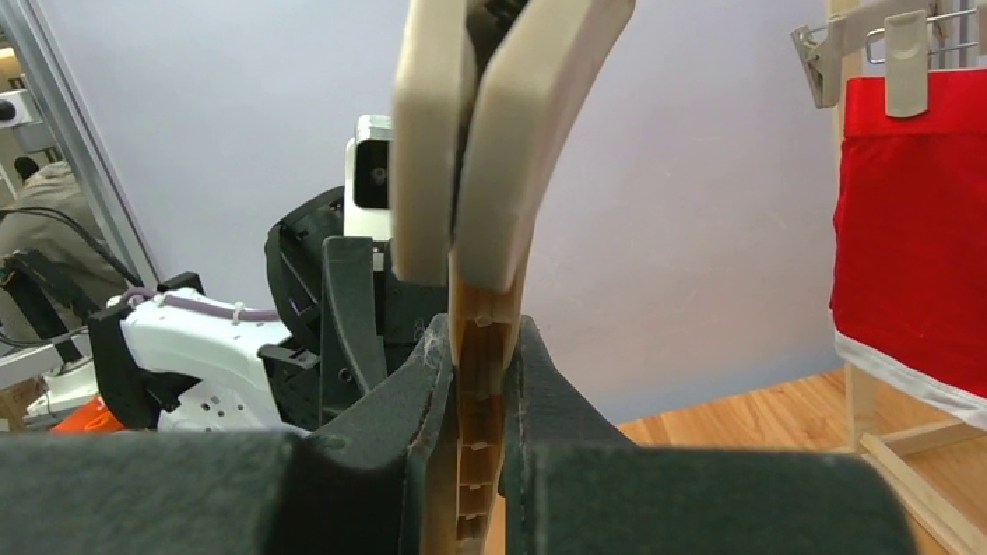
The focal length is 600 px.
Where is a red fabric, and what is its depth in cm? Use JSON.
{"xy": [973, 213], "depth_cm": 33.4}
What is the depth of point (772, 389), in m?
0.818
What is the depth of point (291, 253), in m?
0.356
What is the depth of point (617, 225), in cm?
77.1
